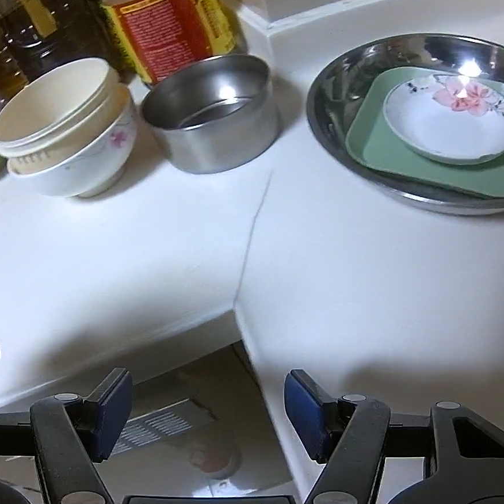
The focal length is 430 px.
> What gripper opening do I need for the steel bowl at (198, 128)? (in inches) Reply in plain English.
A grasp on the steel bowl at (198, 128) requires a jaw opening of about 3.7 in.
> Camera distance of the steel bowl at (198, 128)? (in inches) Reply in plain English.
The distance between the lens and the steel bowl at (198, 128) is 11.7 in.
